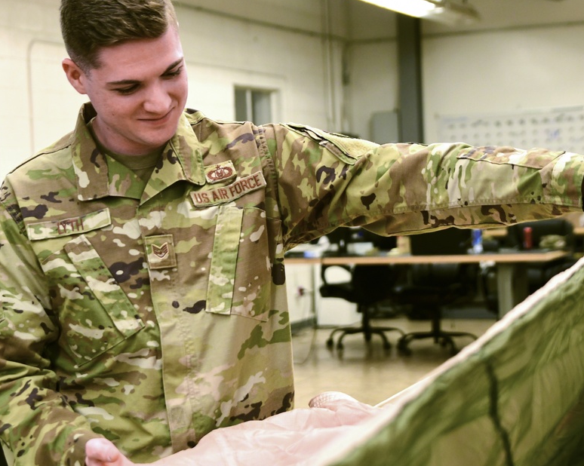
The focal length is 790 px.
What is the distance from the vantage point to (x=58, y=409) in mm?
1165

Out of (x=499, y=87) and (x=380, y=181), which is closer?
(x=380, y=181)

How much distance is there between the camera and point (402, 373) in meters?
5.45

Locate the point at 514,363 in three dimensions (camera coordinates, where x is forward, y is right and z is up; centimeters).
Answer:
(64, 18, -11)

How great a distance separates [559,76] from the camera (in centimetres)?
856

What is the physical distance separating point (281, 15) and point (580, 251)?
3780 mm

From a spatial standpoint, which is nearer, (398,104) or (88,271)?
(88,271)

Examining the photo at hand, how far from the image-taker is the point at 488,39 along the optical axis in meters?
8.83

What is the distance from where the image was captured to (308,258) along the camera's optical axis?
5888 mm

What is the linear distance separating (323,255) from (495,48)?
4.15 meters

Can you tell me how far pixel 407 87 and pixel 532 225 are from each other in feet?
9.52

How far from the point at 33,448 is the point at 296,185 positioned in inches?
23.5

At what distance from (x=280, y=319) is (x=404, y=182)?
0.33 m

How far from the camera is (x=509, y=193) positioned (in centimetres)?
119

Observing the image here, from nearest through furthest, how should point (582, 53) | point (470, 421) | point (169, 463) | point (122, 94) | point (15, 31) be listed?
point (470, 421)
point (169, 463)
point (122, 94)
point (15, 31)
point (582, 53)

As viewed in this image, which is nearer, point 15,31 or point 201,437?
point 201,437

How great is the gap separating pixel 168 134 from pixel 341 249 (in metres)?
4.80

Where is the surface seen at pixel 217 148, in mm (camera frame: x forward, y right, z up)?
(1400, -130, 149)

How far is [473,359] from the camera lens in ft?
1.91

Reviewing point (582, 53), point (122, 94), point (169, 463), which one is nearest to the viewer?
point (169, 463)

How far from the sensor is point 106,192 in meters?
1.29

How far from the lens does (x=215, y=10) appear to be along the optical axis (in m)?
7.26

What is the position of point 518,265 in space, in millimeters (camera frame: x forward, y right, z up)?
(5960, 1729, -250)
